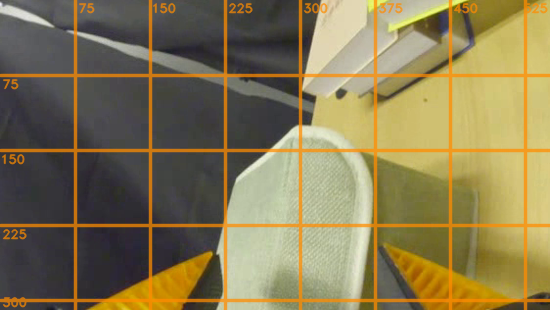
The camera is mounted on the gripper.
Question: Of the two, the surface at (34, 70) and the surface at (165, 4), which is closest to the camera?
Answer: the surface at (165, 4)

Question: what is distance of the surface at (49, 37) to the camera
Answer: 968 mm

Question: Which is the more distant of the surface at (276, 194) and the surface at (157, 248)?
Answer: the surface at (157, 248)

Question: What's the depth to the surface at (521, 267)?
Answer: 176 mm

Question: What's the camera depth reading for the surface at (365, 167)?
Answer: 168 mm

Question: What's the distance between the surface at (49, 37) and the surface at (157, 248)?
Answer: 1014 mm

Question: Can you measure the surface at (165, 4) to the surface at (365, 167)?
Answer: 872 mm

